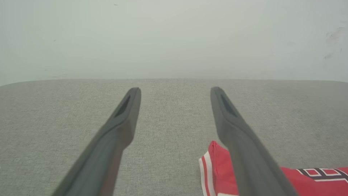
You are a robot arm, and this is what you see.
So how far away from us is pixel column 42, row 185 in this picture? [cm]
Approximately 22.3 centimeters.
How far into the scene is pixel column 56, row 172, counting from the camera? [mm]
Approximately 237 millimeters.
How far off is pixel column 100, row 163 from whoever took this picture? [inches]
Roughly 2.5 inches from the viewpoint.
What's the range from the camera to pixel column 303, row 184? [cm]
Looks like 22.7 centimeters.
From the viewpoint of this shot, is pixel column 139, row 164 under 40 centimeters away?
yes
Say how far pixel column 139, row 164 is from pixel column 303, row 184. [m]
About 0.219 meters apart.
